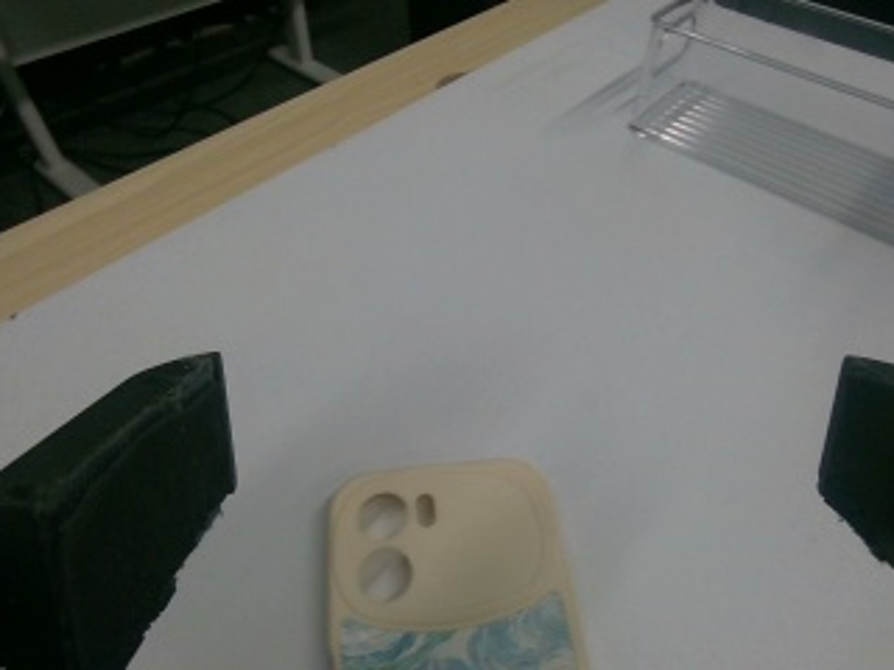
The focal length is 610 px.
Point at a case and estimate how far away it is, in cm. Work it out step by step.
Position in the image: (456, 568)
Edge pixels: (328, 565), (565, 565)
Apparent size = 565 - 328 = 237 px
Physical size ≈ 8.4 cm
Distance from the camera = focal length × physical size / apparent size = 610 × 8.4 / 237 = 21.6 cm
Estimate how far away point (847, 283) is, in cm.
32.9
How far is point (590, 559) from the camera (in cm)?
22.7
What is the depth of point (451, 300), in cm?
30.7
